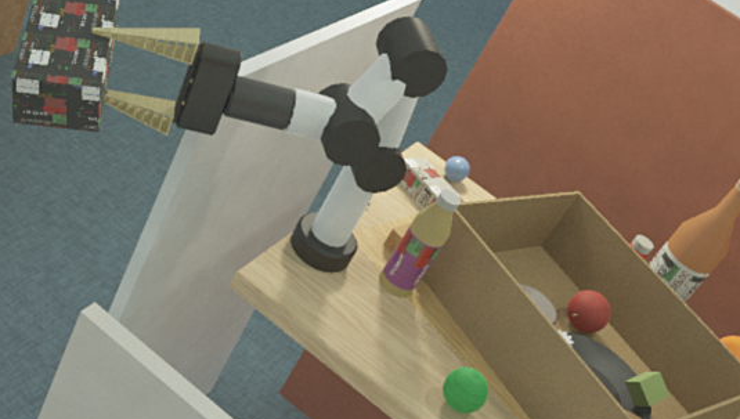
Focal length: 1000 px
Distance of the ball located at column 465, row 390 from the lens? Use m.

1.23 meters

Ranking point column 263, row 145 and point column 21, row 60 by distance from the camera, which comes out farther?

Point column 263, row 145

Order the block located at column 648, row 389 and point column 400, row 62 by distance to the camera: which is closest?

Point column 400, row 62

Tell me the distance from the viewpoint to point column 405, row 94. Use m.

1.19 meters

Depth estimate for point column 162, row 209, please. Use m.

1.28 meters

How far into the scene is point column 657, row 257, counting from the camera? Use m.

1.53 meters

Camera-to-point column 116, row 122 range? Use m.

2.81 meters

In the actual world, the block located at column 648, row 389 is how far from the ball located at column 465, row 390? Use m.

0.30 meters

